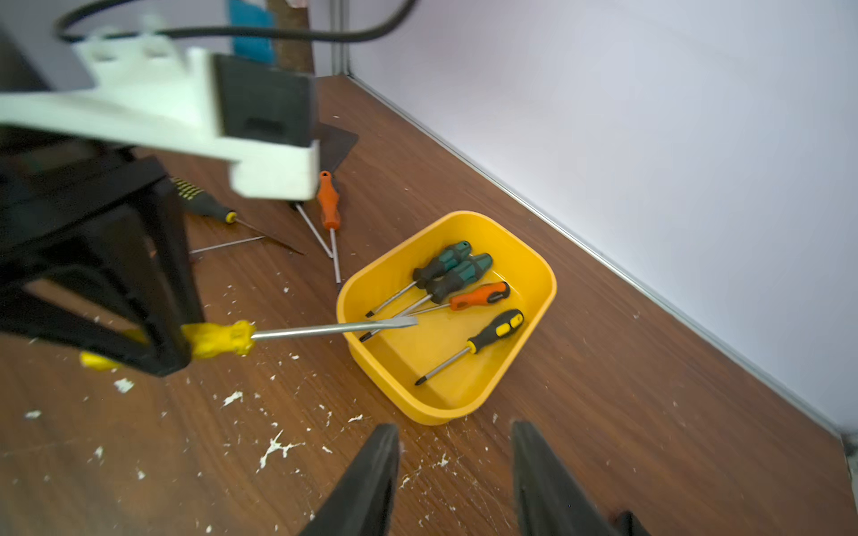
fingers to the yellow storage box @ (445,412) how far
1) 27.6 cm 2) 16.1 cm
2)
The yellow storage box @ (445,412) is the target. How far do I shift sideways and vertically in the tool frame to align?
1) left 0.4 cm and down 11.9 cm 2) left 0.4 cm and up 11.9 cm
1)
